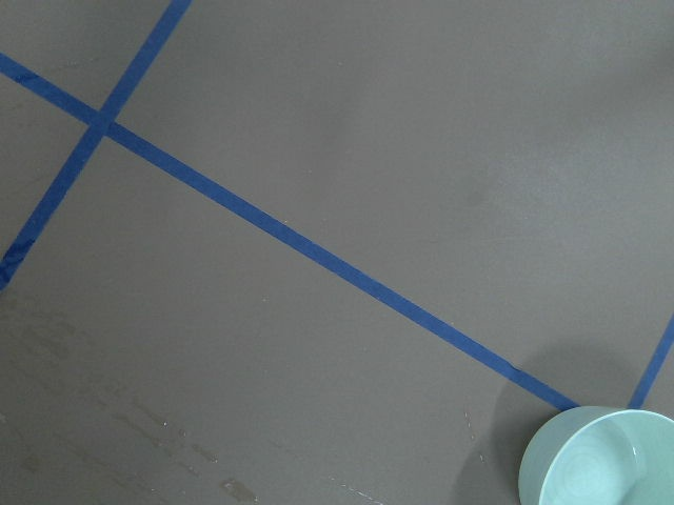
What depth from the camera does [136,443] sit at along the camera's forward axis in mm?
296

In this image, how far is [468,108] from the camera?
325 millimetres

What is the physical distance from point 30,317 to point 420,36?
0.980ft

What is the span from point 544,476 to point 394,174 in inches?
8.07

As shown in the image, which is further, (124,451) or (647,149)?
(647,149)

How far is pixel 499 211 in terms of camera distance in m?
0.329

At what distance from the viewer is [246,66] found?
305mm

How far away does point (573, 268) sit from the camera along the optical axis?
13.24 inches

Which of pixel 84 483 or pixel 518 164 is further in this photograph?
pixel 518 164

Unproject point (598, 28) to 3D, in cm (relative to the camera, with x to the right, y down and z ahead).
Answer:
(18.2, -15.7, 33.9)

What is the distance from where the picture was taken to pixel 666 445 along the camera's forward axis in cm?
31.9

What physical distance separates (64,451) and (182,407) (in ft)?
0.238

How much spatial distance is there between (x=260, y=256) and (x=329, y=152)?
0.260ft

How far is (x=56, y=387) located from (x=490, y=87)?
0.332 meters

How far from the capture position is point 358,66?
31.5cm

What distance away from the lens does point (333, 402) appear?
313mm

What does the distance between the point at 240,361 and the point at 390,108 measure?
0.616 feet

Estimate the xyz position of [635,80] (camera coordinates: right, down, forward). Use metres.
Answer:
(0.210, -0.123, 0.343)

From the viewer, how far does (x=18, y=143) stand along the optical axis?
28.6 cm

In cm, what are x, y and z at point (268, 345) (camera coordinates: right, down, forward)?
(-4.3, 5.7, 30.7)

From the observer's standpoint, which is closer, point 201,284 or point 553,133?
point 201,284
